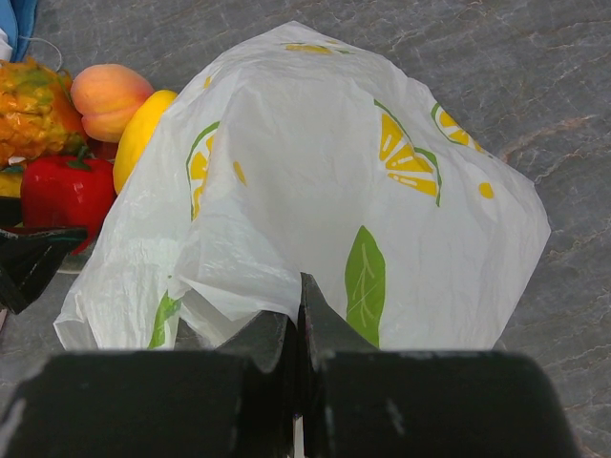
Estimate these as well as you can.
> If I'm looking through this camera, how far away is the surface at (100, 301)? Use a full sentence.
Looking through the camera, the surface at (100, 301) is about 23.9cm away.
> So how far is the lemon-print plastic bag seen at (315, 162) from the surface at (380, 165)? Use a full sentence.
The direct distance between the lemon-print plastic bag seen at (315, 162) and the surface at (380, 165) works out to 4.0cm.
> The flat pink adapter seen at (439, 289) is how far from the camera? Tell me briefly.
This photo doesn't show any flat pink adapter.
